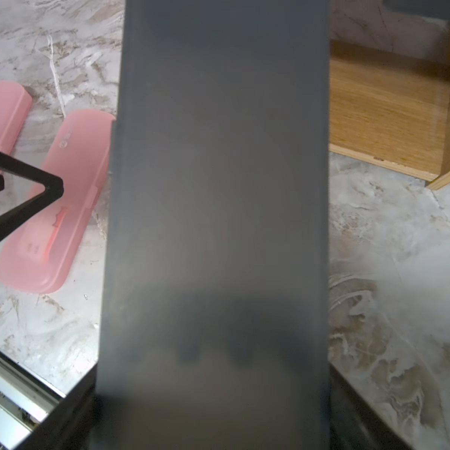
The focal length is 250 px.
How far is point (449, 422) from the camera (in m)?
0.215
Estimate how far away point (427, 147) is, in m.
0.271
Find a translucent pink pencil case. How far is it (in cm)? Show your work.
Pixel: (34, 263)
Edge pixels: (21, 290), (106, 112)
Apparent span = sqrt((106 - 21)^2 + (290 - 112)^2) = 197 px
Physical span ≈ 21.5 cm
Depth = focal length * physical span / apparent span = 250 * 21.5 / 197 = 27.3 cm
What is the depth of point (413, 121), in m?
0.283
